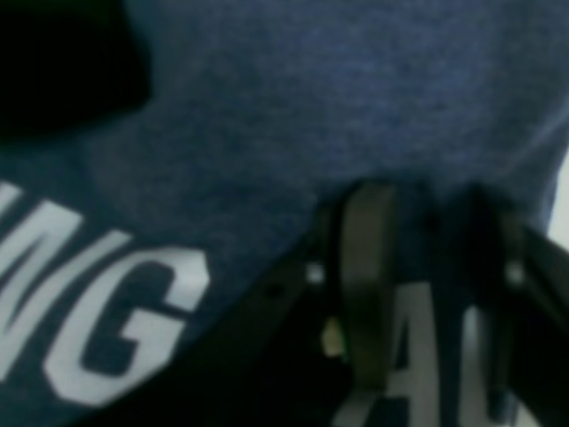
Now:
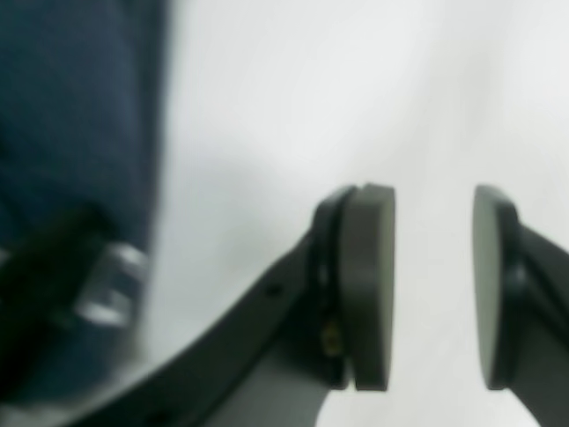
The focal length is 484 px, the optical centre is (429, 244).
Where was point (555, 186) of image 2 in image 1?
out of view
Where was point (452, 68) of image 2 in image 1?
out of view
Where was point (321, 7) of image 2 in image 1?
out of view
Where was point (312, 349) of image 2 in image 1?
on the gripper
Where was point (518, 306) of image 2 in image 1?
on the gripper
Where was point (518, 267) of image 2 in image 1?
on the gripper
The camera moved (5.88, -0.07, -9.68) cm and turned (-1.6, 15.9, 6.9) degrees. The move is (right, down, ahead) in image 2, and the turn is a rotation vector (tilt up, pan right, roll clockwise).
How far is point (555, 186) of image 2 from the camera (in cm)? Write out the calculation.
Same point in image 1: out of view, so can't triangulate
Estimated depth ≈ 24.1 cm
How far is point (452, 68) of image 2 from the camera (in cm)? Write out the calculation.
Same point in image 1: out of view, so can't triangulate
Estimated depth ≈ 24.6 cm
